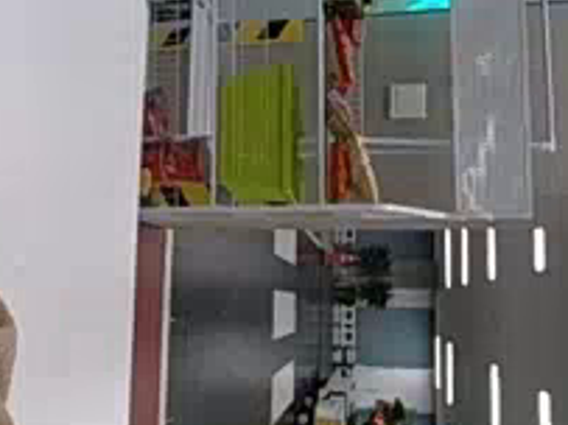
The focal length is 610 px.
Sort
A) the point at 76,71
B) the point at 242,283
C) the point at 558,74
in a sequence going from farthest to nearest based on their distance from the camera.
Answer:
the point at 242,283, the point at 558,74, the point at 76,71

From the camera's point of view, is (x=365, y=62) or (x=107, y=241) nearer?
(x=107, y=241)

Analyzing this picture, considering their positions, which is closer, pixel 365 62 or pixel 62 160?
pixel 62 160

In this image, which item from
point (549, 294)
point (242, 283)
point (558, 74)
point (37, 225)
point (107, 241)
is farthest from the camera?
point (549, 294)

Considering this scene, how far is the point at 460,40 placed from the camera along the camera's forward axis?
1.738 meters

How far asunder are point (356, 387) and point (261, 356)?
5137 mm

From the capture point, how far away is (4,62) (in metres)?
0.377

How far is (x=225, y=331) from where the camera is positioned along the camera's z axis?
453.0 cm

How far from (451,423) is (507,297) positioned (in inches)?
134.54

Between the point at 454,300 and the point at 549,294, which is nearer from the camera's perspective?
the point at 549,294

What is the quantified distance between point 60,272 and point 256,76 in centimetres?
122.2

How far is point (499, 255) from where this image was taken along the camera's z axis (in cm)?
847.3

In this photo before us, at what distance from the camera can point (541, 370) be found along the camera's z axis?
6.447 metres

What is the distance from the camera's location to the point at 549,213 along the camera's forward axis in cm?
242.1

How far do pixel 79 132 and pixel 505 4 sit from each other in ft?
5.070

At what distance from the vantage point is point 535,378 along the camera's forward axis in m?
6.676

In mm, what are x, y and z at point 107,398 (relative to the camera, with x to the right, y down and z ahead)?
(-160, 168, 531)

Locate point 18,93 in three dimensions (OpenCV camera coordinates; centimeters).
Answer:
(-18.1, -8.1, 39.4)

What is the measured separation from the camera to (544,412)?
240.66 inches

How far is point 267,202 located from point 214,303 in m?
2.791

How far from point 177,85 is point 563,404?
4970mm

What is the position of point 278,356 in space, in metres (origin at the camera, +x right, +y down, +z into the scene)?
(-0.088, 1.697, 7.160)

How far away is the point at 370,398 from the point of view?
1058.6 centimetres
